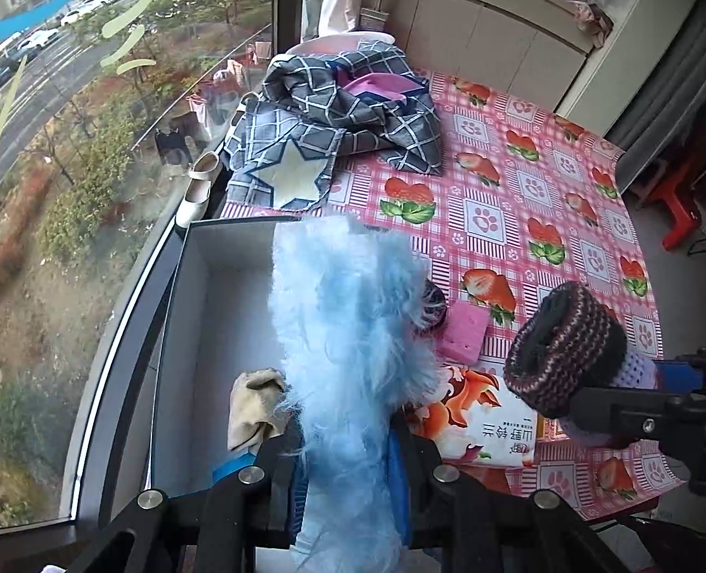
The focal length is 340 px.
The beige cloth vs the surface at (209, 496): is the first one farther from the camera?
Yep

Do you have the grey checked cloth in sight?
Yep

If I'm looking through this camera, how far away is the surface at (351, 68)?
517mm

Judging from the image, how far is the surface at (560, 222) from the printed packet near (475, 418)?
432mm

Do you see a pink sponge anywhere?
Yep

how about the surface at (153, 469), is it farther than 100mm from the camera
Yep

